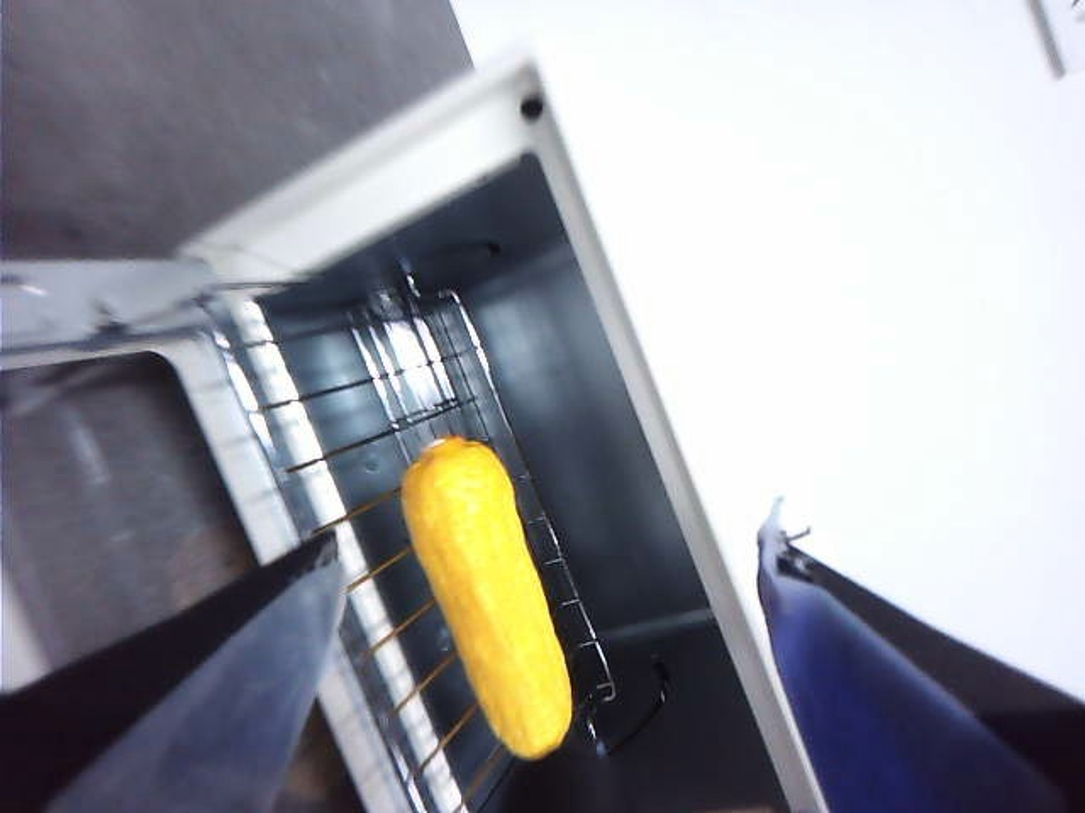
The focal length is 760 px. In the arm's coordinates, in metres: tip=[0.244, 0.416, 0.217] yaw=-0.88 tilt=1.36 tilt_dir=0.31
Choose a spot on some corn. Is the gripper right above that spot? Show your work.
Corn: at (482, 595)
Spot straight below the gripper: left of the image
Gap right in the image ≈ 0.116 m
Gap up in the image ≈ 0.076 m
Image right, in the arm's axes = (cos(yaw), sin(yaw)) = (cos(-0.88), sin(-0.88)) = (0.637, -0.771)
Image up, in the arm's axes = (-sin(yaw), cos(yaw)) = (0.771, 0.637)
Move = gap right × image right + gap up × image up = 0.116 × (0.637, -0.771) + 0.076 × (0.771, 0.637) = (0.132, -0.041) m
Goal = tip + move = (0.244, 0.416) + (0.132, -0.041) = (0.376, 0.375) m
Length of the move = √(0.132² + (-0.041)²) = 0.138 m
Lined up (within 0.02 m)? 0.138 ≥ 0.02, so no
